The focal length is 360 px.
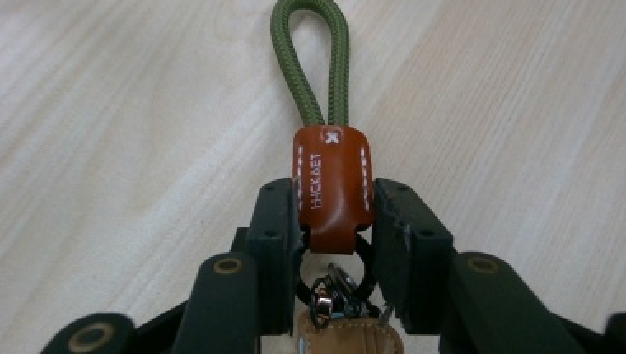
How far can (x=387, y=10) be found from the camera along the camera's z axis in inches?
6.00

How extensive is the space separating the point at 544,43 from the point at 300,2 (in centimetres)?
10.7

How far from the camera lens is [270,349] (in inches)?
4.10

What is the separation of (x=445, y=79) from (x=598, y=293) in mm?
102

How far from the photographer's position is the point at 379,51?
0.148 m

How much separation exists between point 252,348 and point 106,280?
0.096 metres

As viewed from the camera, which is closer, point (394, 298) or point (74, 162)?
point (394, 298)

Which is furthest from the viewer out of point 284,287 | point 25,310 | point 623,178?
point 623,178

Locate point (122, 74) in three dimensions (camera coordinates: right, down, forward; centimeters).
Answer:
(-7.4, -4.0, 13.7)

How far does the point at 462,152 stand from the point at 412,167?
22mm

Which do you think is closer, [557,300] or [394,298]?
[394,298]

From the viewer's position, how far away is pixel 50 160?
128mm

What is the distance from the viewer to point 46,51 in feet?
0.447

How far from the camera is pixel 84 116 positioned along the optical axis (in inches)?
5.22

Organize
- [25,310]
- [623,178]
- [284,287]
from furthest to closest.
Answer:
[623,178] → [25,310] → [284,287]

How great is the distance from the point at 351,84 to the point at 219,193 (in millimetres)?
67

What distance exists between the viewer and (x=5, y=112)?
13.0cm

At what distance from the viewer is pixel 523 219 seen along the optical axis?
14.0cm

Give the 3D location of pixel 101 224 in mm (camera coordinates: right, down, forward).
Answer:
(-76, 17, 125)

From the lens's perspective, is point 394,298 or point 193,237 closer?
point 394,298

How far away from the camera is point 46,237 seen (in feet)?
0.403

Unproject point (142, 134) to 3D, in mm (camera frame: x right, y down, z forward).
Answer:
(-64, -16, 133)

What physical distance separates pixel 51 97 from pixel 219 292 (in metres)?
0.120
